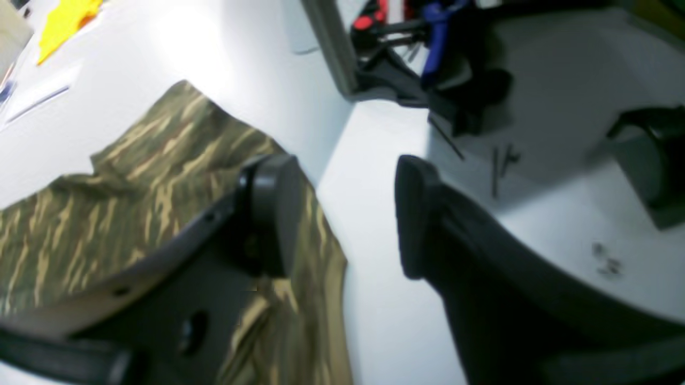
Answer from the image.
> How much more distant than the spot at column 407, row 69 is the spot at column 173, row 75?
About 130 millimeters
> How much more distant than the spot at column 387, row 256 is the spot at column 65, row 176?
About 159 millimeters
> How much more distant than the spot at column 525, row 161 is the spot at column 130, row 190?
About 115 millimeters
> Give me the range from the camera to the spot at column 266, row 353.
About 245 millimeters
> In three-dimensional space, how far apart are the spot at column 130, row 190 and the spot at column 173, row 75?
About 199 millimeters
